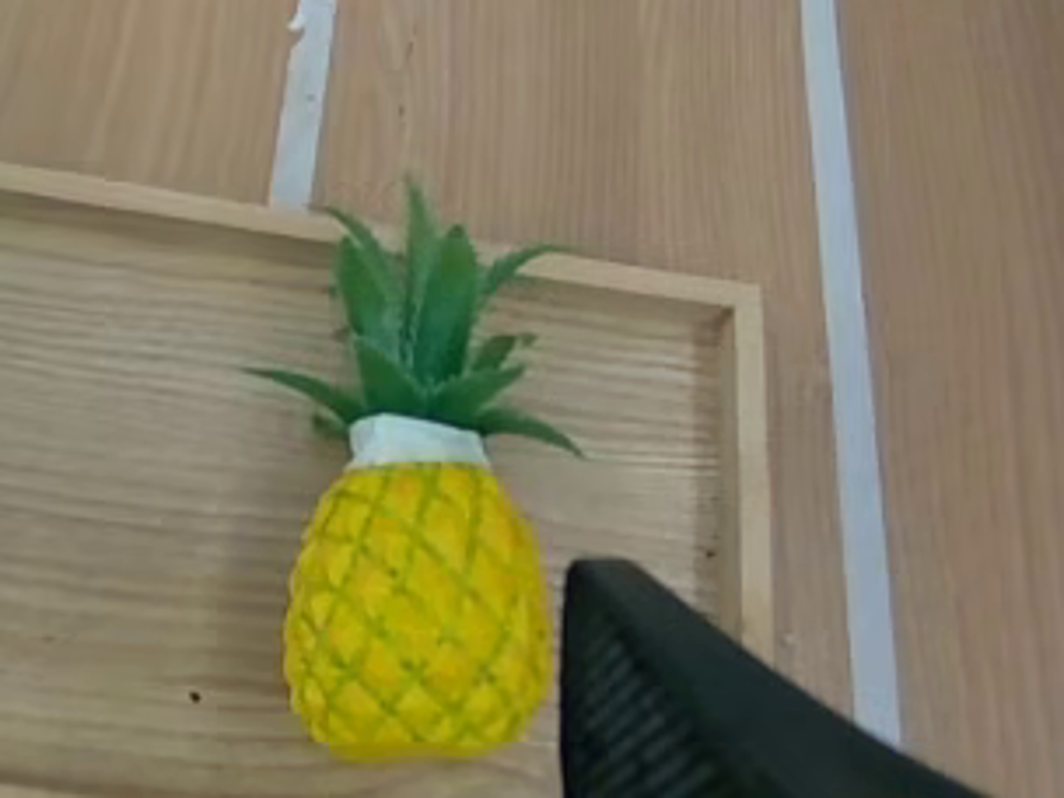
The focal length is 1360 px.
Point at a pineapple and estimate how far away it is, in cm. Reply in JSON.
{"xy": [418, 649], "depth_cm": 26.9}
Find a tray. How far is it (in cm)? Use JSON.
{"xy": [29, 484], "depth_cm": 33.4}
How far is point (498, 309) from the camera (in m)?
0.37
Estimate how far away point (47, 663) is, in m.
0.32
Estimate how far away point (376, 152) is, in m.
0.40
